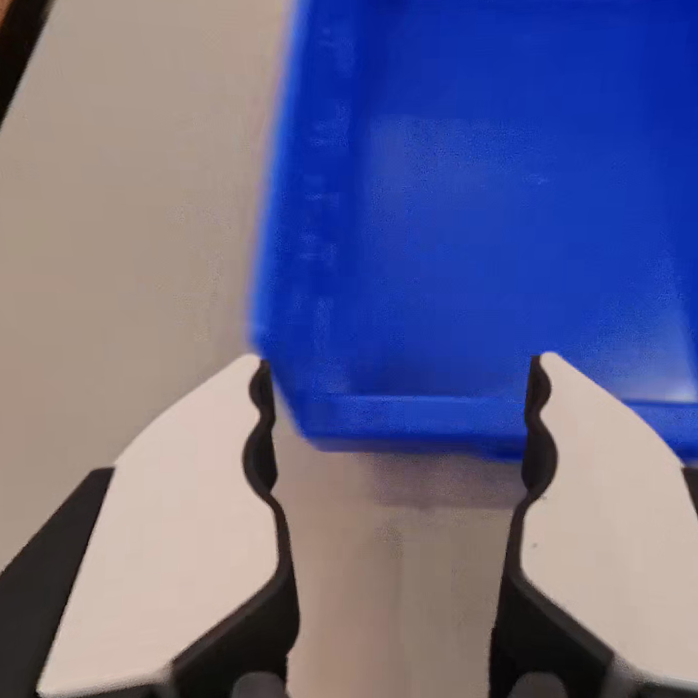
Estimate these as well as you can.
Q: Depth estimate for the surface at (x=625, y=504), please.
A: Approximately 7.6 cm.
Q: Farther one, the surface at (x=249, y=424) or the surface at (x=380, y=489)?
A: I'd go with the surface at (x=380, y=489).
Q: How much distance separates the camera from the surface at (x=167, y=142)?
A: The surface at (x=167, y=142) sits about 31.1 cm away.
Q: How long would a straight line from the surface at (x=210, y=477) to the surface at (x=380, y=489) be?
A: Looks like 14.4 cm.
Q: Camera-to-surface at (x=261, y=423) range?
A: Its depth is about 10.1 cm.
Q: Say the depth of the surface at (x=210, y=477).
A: Around 8.9 cm.
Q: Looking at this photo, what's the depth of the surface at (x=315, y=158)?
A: The camera is 19.9 cm from the surface at (x=315, y=158).
